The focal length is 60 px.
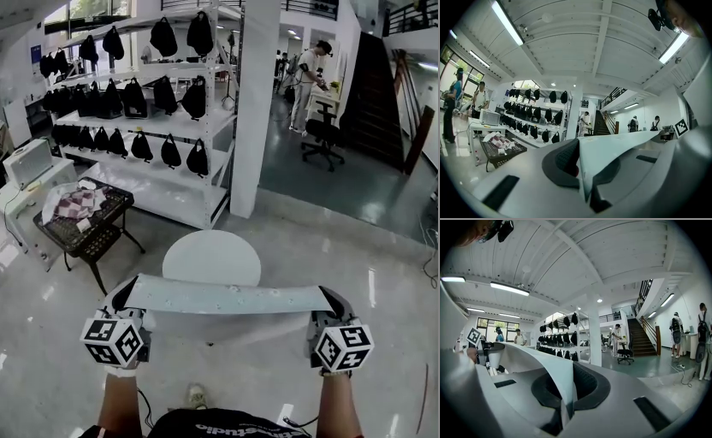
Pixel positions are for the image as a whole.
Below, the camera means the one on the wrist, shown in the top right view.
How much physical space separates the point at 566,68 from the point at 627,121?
200.22 inches

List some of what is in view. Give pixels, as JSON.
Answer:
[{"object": "cloth", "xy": [623, 146]}]

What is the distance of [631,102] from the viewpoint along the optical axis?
3465 mm

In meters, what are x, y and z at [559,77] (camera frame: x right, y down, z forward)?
(-0.588, -1.058, 2.082)

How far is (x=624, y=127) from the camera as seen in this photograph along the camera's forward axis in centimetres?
410.3

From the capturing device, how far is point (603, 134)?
3763mm

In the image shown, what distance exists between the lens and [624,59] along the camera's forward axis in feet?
3.884

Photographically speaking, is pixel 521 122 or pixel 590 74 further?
pixel 590 74

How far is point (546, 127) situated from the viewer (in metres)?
1.202

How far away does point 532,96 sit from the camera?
6.556 ft

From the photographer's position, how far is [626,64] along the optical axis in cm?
130.4

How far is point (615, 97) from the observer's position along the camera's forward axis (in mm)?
4510

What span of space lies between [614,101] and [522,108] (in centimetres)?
496.4

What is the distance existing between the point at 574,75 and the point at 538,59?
128.8 cm

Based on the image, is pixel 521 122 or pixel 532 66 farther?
pixel 532 66

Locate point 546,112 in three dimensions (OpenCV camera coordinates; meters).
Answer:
(-0.579, 0.096, 1.170)

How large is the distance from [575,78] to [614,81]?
1345 mm

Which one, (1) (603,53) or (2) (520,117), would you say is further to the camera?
(2) (520,117)
